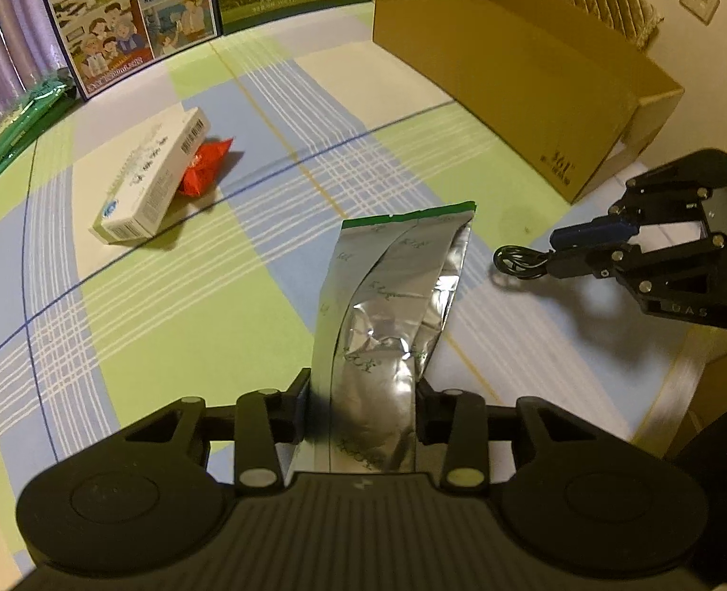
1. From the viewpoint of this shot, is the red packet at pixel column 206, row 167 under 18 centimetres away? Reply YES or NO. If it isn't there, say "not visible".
NO.
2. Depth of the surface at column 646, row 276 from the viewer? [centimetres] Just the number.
12.4
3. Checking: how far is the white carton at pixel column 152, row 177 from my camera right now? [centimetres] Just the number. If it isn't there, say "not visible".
21.6
